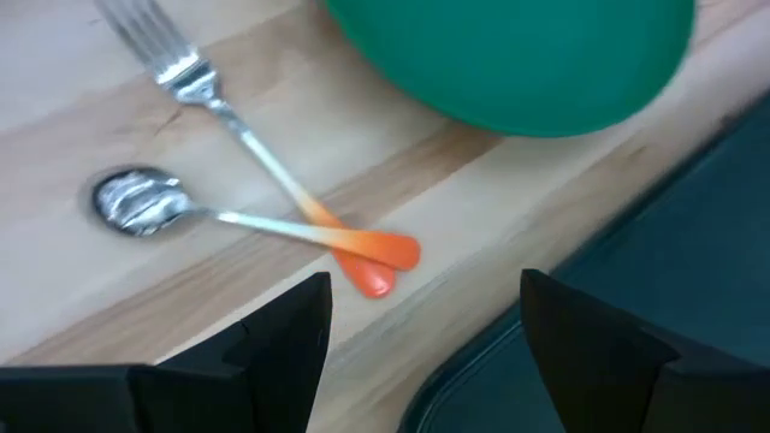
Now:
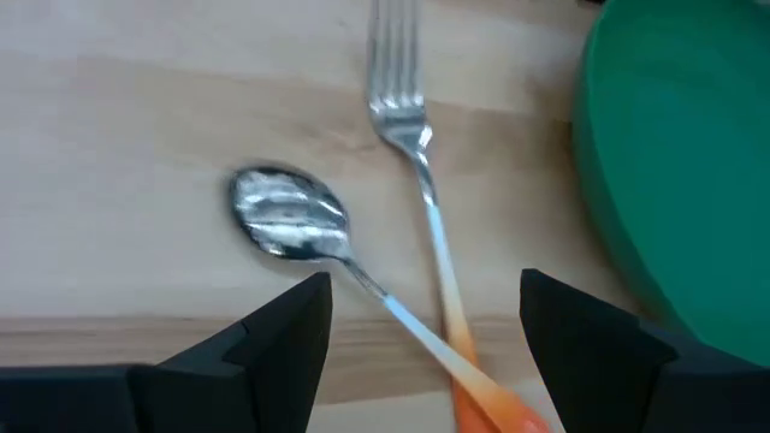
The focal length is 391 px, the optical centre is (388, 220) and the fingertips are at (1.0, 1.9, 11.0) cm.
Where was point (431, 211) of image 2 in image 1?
[246, 137]
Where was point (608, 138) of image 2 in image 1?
out of view
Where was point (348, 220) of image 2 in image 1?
[182, 182]
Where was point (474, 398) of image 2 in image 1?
[346, 249]
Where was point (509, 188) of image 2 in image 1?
[311, 78]
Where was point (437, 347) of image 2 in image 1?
[299, 230]
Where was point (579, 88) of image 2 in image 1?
out of view
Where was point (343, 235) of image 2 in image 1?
[182, 195]
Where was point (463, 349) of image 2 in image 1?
[324, 221]
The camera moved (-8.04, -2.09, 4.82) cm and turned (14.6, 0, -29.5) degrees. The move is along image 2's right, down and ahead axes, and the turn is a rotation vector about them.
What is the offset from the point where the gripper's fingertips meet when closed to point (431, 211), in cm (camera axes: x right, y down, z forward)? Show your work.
Same point in image 1: (246, 137)
Lens distortion: small
Without the rotation = (246, 137) rotated by (-14.6, 0, 29.5) degrees = (284, 177)
Parallax in x = 284 - 431 = -147 px
Pixels from centre = 284 - 388 = -104 px
Depth = (focal length * move right - pixels from centre * move ahead) / parallax = (391 * (-8.04) - (-104) * 4.82) / (-147) = (-3143.64 - (-501.28)) / (-147) = -2642.36 / (-147) = 18.0 cm
Right of the camera = (x - centre x) * depth / focal length = (431 - 388) * 18.0 / 391 = 2.0 cm
Down from the camera = (y - centre y) * depth / focal length = (211 - 220) * 18.0 / 391 = -0.4 cm
Offset = (right, down, depth) - fingertips = (2.0, -0.4, 18.0) - (1.0, 1.9, 11.0) = (1.0, -2.3, 7.0) cm
Would the fingertips close on that exact spot? no
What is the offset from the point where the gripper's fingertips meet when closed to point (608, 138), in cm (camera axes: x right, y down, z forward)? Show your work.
Same point in image 1: out of view, so can't triangulate
Depth by eye ≈ 22.6 cm
Right of the camera = (x - centre x) * depth / focal length = (608 - 388) * 22.6 / 391 = 12.7 cm
Down from the camera = (y - centre y) * depth / focal length = (138 - 220) * 22.6 / 391 = -4.7 cm
Offset = (right, down, depth) - fingertips = (12.7, -4.7, 22.6) - (1.0, 1.9, 11.0) = (11.7, -6.6, 11.6) cm
Would the fingertips close on that exact spot? no
